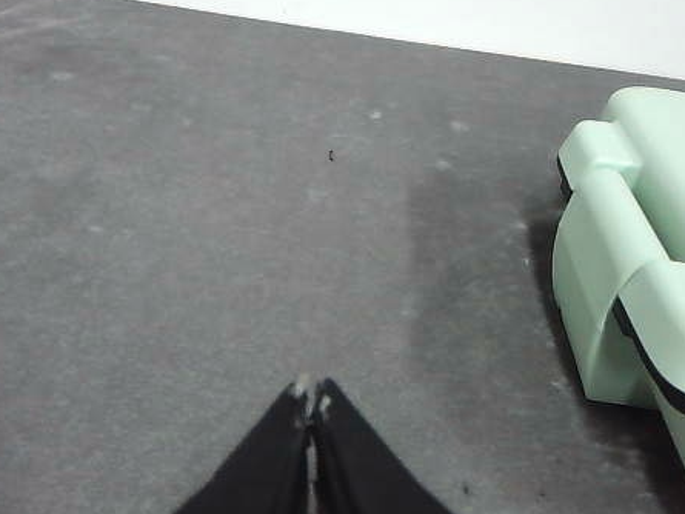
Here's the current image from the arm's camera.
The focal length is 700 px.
Question: Quick one: point 630,397 or point 188,0, which is farther out from the camera?
Answer: Point 188,0

Question: Given point 162,53 and point 179,345, return the one closer to the camera.
Answer: Point 179,345

Question: Tell me the distance from the camera to point 368,150. (Unit: mm)
Answer: 475 millimetres

Question: What's the distance to point 594,97 from the camera position (mm)?
Answer: 614 millimetres

Question: I need the actual distance from point 594,97 to point 368,150, not the on-screen one. (Unit: mm)
Answer: 252 millimetres

